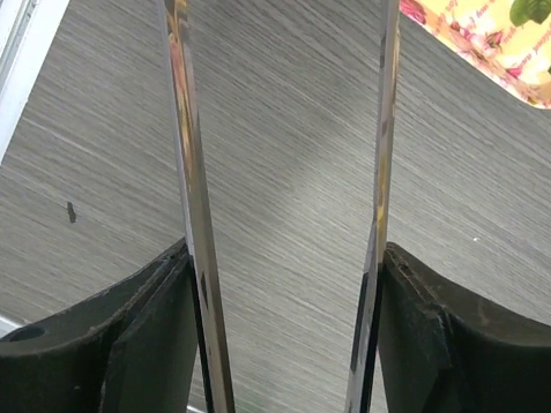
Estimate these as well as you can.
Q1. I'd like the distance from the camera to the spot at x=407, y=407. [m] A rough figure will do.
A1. 0.10 m

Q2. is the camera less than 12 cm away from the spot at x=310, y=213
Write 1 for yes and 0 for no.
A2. 0

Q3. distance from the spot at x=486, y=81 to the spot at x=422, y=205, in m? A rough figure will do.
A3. 0.08 m

